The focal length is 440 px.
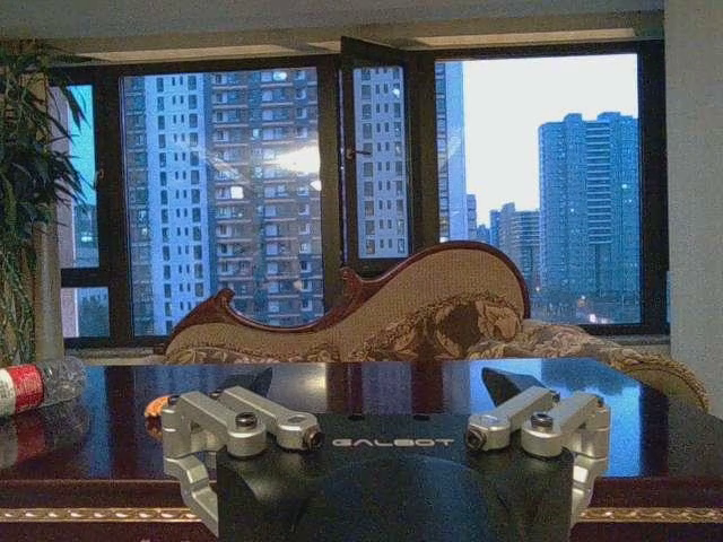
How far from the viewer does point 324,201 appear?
252.3cm

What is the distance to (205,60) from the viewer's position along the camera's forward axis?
2.435m

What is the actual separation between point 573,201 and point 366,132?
1.247m

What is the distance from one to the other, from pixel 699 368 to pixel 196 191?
2.570 m

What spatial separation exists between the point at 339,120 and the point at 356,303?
3.877ft

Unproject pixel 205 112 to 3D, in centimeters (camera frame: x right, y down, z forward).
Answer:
(-86.8, -90.7, 249.1)

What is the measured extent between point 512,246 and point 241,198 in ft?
5.174

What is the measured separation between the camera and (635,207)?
2.539 meters

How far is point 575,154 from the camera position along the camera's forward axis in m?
2.519

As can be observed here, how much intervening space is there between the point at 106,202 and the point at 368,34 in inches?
67.67

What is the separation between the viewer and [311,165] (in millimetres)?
2517

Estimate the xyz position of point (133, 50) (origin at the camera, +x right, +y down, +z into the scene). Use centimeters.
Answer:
(-118.2, -117.0, 230.4)

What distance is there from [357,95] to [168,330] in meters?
1.709

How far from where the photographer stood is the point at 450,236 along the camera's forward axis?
8.274 ft

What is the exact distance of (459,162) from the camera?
2.512 metres

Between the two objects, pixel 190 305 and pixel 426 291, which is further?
pixel 190 305

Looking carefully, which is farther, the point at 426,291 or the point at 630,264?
the point at 630,264

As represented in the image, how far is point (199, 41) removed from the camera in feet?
7.422

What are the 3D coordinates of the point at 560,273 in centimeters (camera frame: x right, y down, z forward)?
(117.1, 0.9, 254.6)

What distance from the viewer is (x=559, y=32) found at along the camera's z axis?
7.757ft
